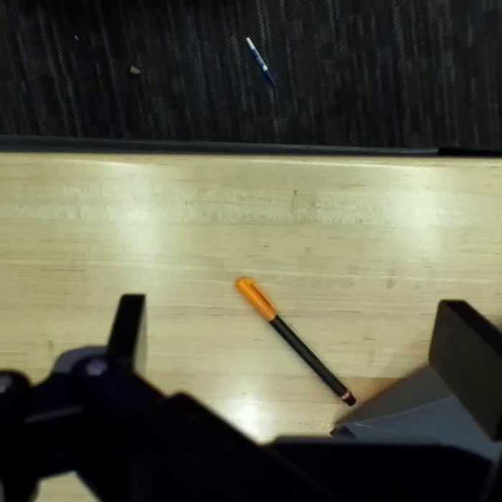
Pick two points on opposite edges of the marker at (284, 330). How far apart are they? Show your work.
True size ≈ 14.7 cm
Endpoints: (239, 278), (350, 406)
Size in pixels = √((350 - 239)² + (406 - 278)²) = 169 px
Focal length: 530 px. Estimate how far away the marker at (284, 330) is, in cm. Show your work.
Depth = focal length · true size / size in pixels = 530 · 14.7 / 169 = 46.1 cm
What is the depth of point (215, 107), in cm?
122.6
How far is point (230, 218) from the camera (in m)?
0.421
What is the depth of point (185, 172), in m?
0.413
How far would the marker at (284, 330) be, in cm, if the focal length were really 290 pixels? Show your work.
Depth = focal length · true size / size in pixels = 290 · 14.7 / 169 = 25.2 cm
